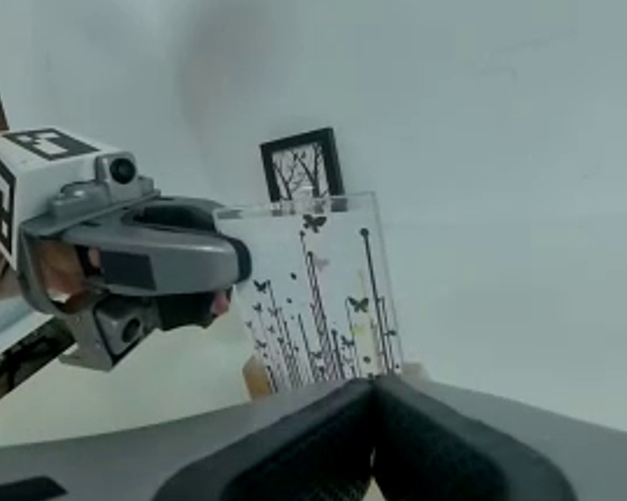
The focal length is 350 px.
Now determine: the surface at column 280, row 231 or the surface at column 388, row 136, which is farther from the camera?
The surface at column 388, row 136

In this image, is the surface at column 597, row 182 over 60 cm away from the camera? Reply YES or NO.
NO

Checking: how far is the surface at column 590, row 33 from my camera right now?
22.1 cm

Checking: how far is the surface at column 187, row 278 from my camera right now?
17.3 cm

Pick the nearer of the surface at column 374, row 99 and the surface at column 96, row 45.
The surface at column 374, row 99

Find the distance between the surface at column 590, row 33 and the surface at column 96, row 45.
62.5 cm

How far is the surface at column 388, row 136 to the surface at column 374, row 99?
4.7 cm

